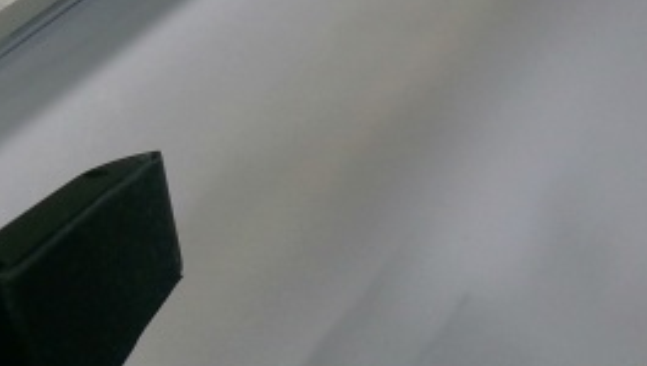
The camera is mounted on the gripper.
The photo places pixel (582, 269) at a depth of 0.132 meters.
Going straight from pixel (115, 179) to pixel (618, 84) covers 0.148 meters.
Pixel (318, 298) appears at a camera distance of 0.145 meters.
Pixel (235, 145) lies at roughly 0.180 meters from the camera.
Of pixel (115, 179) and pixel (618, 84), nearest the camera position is pixel (115, 179).
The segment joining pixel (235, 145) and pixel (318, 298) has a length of 0.062 meters.
